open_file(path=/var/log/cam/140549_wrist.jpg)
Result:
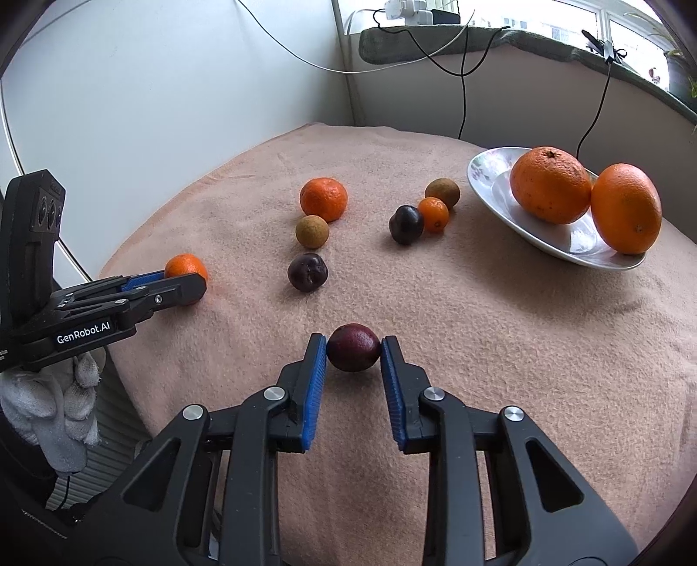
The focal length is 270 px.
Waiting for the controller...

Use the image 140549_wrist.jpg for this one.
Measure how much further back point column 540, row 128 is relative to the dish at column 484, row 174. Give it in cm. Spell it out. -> Twelve centimetres
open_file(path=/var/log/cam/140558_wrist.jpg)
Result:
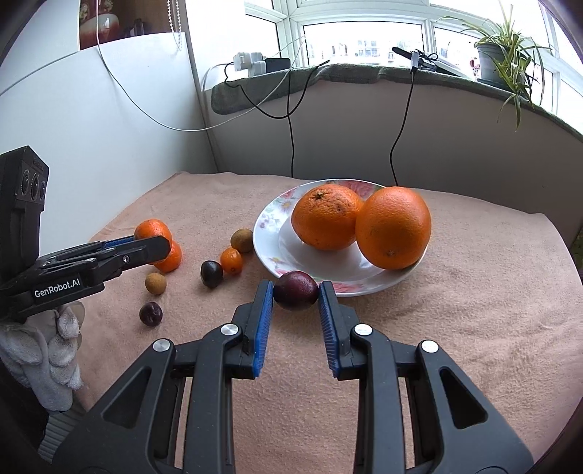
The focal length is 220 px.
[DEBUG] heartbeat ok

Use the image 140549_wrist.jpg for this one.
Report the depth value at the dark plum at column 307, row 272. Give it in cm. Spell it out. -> Sixteen centimetres
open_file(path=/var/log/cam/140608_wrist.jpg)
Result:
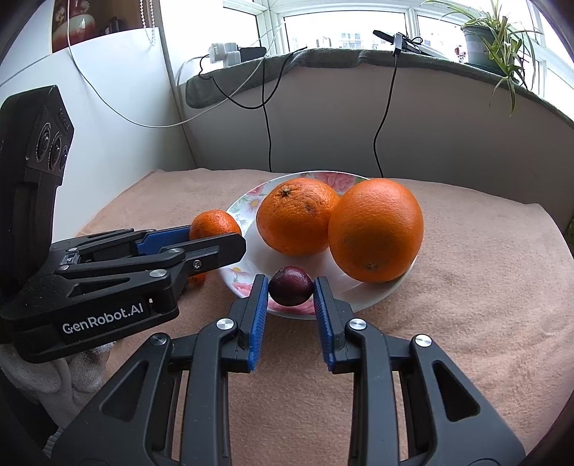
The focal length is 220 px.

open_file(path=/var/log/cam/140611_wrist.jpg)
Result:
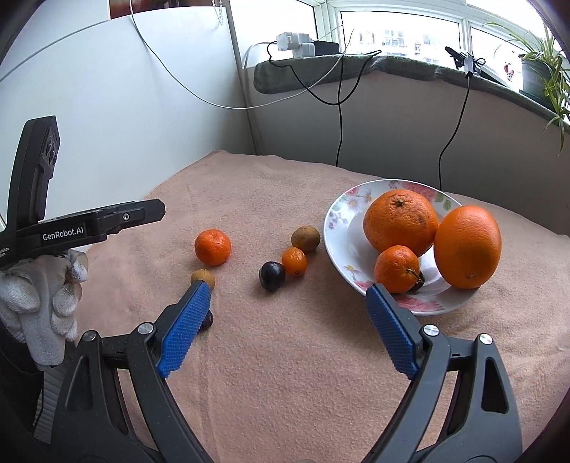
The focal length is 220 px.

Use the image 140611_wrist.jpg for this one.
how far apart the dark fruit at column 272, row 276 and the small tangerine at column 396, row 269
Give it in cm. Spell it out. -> Ten centimetres
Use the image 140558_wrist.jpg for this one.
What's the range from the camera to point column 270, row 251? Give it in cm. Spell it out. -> Twenty-one centimetres
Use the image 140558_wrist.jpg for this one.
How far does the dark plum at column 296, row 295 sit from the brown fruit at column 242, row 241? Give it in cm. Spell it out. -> Fourteen centimetres
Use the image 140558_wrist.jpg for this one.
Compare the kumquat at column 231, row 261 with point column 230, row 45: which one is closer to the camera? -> The kumquat at column 231, row 261
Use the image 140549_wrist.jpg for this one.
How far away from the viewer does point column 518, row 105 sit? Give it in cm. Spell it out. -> Thirty-two centimetres
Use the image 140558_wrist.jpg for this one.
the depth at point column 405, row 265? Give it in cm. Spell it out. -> Fifteen centimetres
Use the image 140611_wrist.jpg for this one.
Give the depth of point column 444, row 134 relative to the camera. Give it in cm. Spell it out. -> Thirty-two centimetres
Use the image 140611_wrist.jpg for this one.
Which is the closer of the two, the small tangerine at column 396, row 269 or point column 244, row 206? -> The small tangerine at column 396, row 269
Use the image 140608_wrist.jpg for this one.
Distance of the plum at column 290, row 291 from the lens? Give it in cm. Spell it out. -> Eleven centimetres
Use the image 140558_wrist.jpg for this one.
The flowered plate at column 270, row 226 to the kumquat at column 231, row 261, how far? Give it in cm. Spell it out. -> Six centimetres
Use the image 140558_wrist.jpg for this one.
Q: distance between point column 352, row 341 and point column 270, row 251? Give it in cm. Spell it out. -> Fifteen centimetres
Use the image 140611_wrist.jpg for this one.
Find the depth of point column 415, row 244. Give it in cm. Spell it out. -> Sixteen centimetres
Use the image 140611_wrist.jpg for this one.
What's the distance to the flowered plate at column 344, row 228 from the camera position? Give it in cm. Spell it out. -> Twenty-two centimetres
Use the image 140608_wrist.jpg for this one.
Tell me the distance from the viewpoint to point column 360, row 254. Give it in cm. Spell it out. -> Twelve centimetres
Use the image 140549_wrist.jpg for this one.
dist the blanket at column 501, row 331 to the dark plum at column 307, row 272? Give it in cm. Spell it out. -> Twelve centimetres
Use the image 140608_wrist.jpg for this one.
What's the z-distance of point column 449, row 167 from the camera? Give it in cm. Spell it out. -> Thirty-five centimetres
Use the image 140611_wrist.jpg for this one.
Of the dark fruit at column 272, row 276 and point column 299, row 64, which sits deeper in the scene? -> Point column 299, row 64
